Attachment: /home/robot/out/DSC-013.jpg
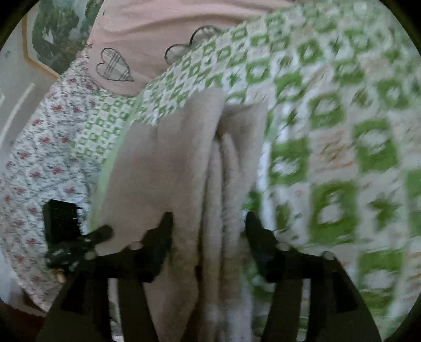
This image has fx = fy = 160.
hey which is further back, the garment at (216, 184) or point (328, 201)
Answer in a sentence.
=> Of the garment at (216, 184) and point (328, 201), the one farther from the camera is the garment at (216, 184).
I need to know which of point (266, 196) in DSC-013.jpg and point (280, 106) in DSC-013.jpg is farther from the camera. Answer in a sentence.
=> Of point (266, 196) in DSC-013.jpg and point (280, 106) in DSC-013.jpg, the camera is farther from point (280, 106) in DSC-013.jpg.
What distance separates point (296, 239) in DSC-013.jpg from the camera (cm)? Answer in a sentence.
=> The camera is separated from point (296, 239) in DSC-013.jpg by 9.8 cm.
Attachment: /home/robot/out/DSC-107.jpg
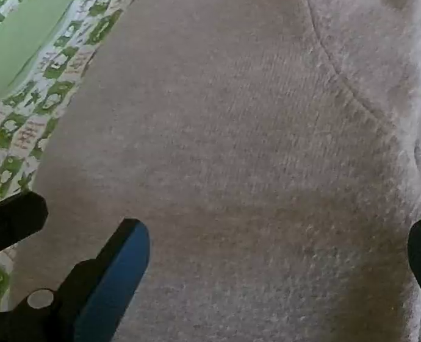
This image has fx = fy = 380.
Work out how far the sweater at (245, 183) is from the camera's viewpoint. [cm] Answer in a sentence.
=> The z-distance from the camera to the sweater at (245, 183) is 15.9 cm.
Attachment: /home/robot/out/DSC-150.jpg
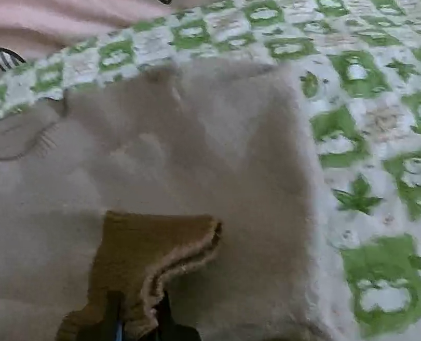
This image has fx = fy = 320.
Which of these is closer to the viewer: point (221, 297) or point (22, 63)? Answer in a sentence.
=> Of the two, point (221, 297) and point (22, 63), the one nearest the camera is point (221, 297).
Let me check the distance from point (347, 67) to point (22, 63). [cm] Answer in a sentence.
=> In the real scene, point (347, 67) and point (22, 63) are separated by 38.1 cm, point to point.
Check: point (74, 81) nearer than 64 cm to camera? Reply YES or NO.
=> YES
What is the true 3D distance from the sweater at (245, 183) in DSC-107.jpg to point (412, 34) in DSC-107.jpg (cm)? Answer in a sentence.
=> The straight-line distance between the sweater at (245, 183) in DSC-107.jpg and point (412, 34) in DSC-107.jpg is 11.9 cm.
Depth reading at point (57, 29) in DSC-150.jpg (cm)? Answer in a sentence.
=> The camera is separated from point (57, 29) in DSC-150.jpg by 34.0 cm.
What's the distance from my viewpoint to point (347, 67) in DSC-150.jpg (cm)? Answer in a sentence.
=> The depth at point (347, 67) in DSC-150.jpg is 21.7 cm.
